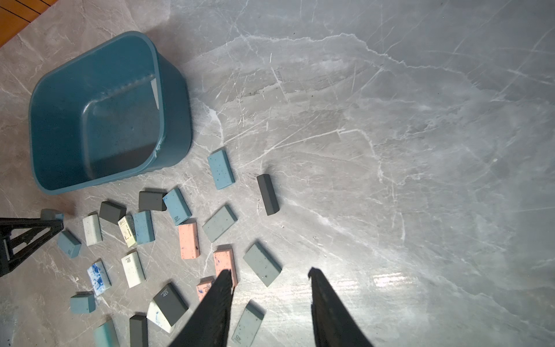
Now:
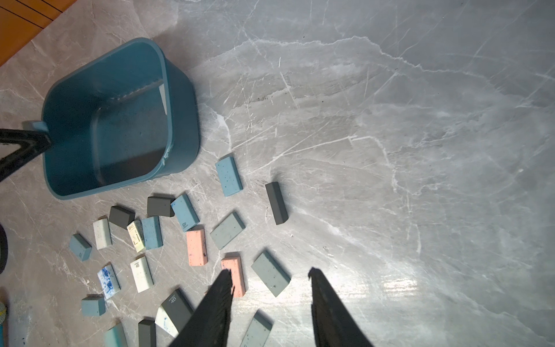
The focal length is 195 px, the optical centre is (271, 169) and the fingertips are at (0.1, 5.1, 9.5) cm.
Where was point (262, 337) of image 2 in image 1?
[254, 326]
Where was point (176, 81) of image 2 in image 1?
[168, 76]
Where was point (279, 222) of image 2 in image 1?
[270, 213]
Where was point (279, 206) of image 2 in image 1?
[271, 198]
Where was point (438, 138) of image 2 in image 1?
[420, 130]
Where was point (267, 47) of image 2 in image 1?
[259, 43]
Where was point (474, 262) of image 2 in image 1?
[454, 247]
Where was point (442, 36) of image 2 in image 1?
[424, 34]
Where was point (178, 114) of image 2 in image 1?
[170, 108]
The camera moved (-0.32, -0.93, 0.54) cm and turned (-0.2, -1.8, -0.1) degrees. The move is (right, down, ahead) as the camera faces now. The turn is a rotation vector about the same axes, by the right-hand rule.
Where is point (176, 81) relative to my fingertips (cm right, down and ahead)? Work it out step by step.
Match in image 1: (168, 76)
Lens distortion: small
With the camera's turn undone = (168, 76) rotated by (0.2, 1.8, 0.1) degrees = (176, 76)
Disparity in y = 76 - 81 = -5 px, too small to triangulate
Depth by eye ≈ 24.1 cm
Right of the camera ≈ -11.7 cm
Down from the camera ≈ -10.1 cm
Offset = (right, down, depth) - fingertips = (-11.7, -10.1, 24.1) - (0.1, 5.1, 9.5) = (-11.8, -15.2, 14.6) cm
Between the fingers? no
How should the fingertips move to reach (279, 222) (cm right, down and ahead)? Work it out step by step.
Match in image 1: (270, 213)
Lens distortion: small, but non-square pixels can throw off triangulation
Depth by eye ≈ 21.7 cm
Right of the camera ≈ 0.9 cm
Down from the camera ≈ 5.5 cm
Offset = (right, down, depth) - fingertips = (0.9, 5.5, 21.7) - (0.1, 5.1, 9.5) = (0.8, 0.4, 12.2) cm
Between the fingers? no
